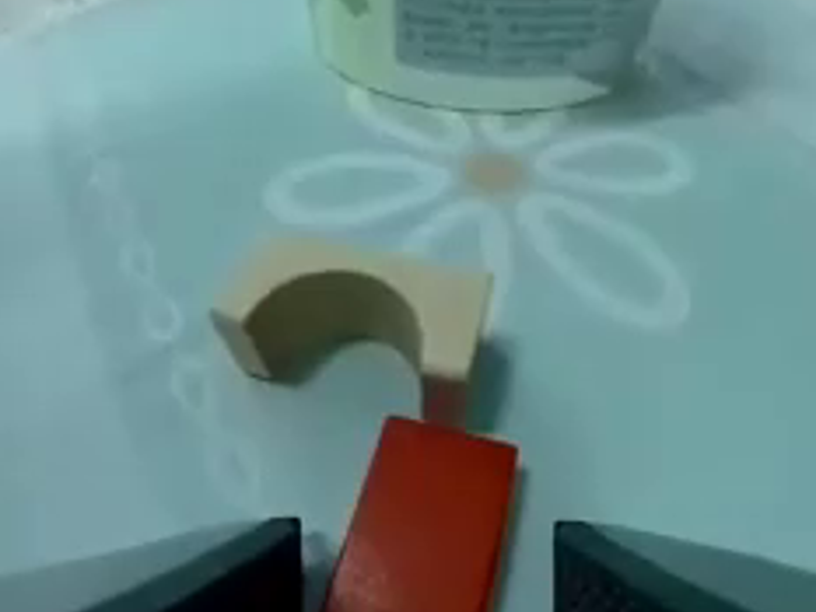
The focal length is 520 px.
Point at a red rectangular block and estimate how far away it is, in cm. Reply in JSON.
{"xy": [408, 578], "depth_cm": 9.4}
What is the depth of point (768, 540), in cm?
10.8
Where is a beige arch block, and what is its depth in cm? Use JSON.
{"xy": [351, 323], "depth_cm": 13.7}
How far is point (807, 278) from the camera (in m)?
0.161
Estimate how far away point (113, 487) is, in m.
0.114
